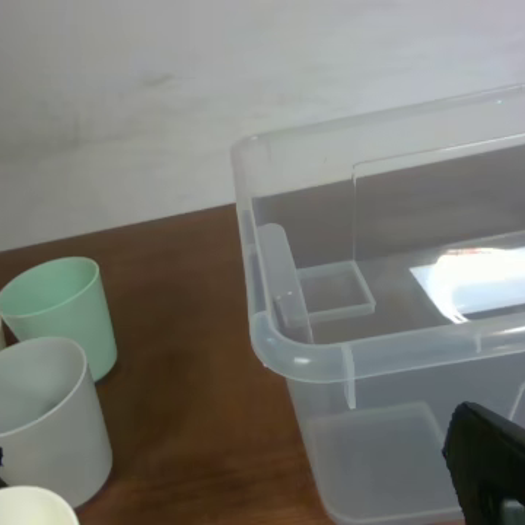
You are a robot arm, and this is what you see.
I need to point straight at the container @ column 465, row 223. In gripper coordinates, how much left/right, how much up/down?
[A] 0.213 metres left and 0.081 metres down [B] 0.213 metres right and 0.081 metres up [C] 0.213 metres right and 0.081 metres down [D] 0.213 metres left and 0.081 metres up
C

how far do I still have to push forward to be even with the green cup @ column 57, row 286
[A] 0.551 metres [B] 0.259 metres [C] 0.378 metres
B

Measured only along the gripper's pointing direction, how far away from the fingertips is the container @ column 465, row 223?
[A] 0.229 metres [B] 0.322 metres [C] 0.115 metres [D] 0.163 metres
B

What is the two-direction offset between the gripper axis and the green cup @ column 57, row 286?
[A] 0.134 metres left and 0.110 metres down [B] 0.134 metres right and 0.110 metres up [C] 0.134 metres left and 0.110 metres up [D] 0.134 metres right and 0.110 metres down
A

